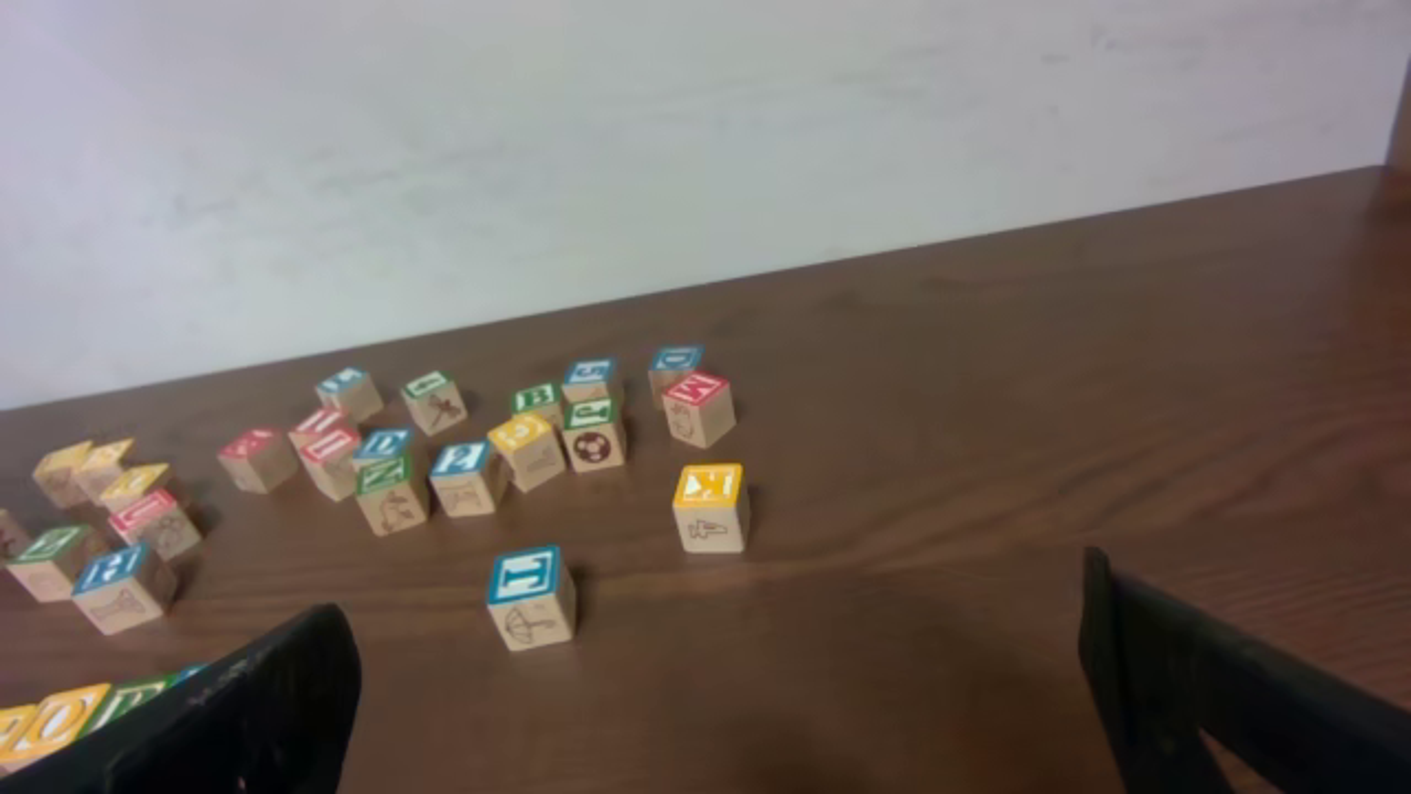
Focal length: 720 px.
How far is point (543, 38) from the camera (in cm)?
51.9
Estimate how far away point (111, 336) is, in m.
0.636
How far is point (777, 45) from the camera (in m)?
0.524
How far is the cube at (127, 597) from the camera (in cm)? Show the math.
Physical span: about 4.0 cm
Edges: (111, 554), (138, 624)
Apparent span = sqrt((138 - 111)^2 + (624 - 554)^2) = 75 px
Depth = focal length * physical span / apparent span = 720 * 4.0 / 75 = 38.4 cm
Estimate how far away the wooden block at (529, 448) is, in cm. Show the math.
Physical span: about 4.0 cm
Edges: (514, 420), (547, 480)
Apparent span = sqrt((547 - 514)^2 + (480 - 420)^2) = 68 px
Depth = focal length * physical span / apparent span = 720 * 4.0 / 68 = 42.4 cm
